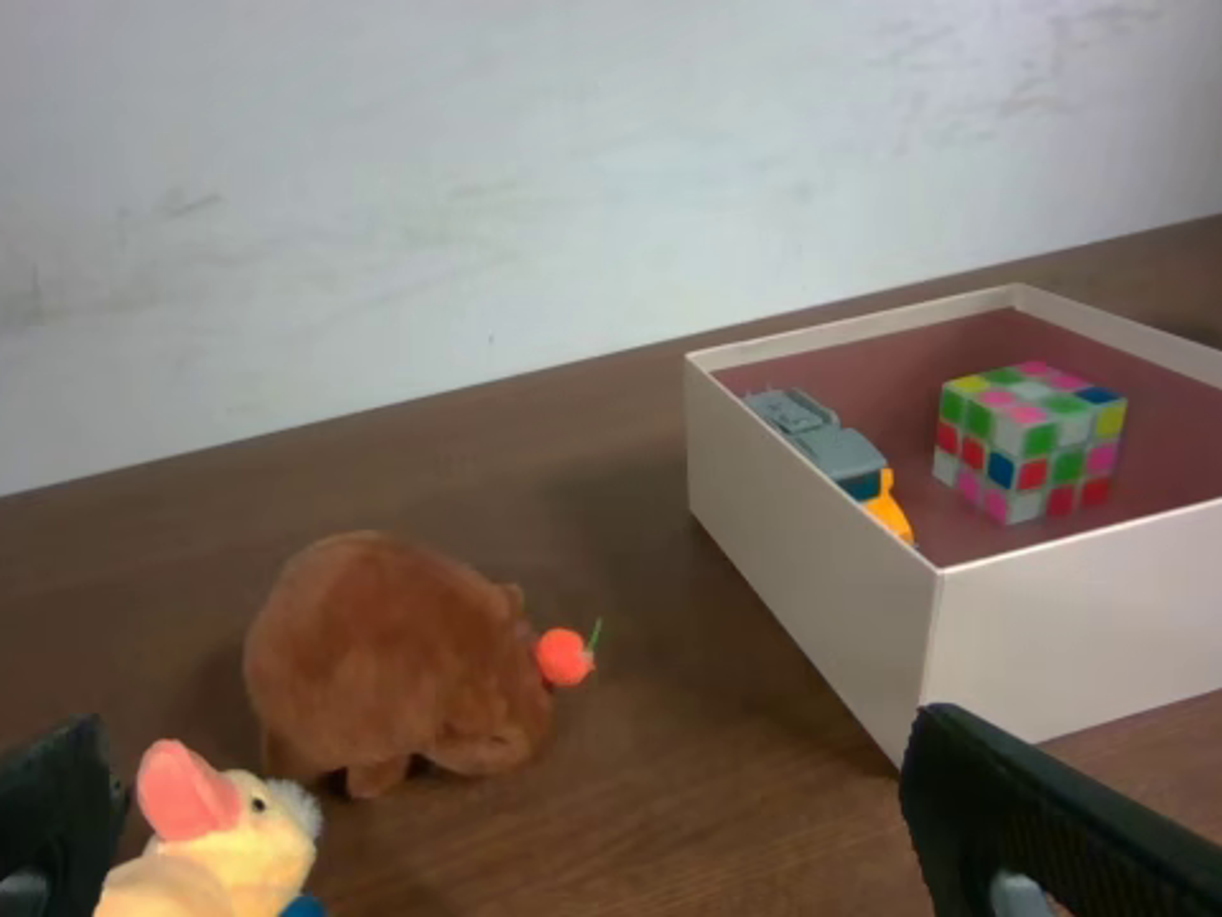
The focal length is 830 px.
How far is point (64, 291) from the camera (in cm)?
53.3
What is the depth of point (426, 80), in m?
0.538
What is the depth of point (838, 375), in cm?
42.6
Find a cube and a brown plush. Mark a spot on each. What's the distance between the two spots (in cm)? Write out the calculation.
Cube: pixel (1029, 421), depth ≈ 37.8 cm
Brown plush: pixel (390, 640), depth ≈ 28.3 cm
Difference across the image ≈ 29.0 cm
Depth difference = 37.8 − 28.3 = 9.5 cm
Distance = √(difference across the image² + depth difference²) = √(29.0² + 9.5²) = 30.5 cm
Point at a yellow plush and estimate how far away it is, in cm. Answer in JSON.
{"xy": [225, 864], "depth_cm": 24.0}
